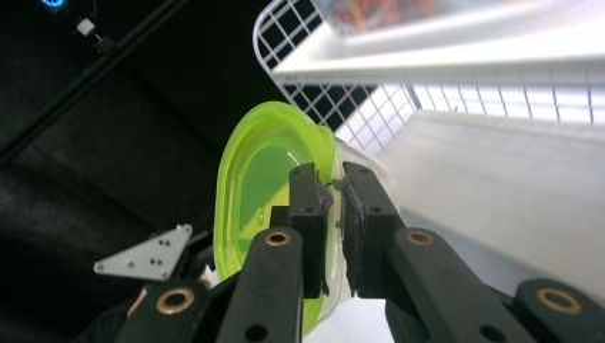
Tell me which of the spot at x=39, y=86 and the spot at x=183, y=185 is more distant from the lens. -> spot at x=183, y=185
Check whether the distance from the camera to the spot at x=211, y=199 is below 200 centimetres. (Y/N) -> Y
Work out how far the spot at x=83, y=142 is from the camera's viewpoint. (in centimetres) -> 100.2
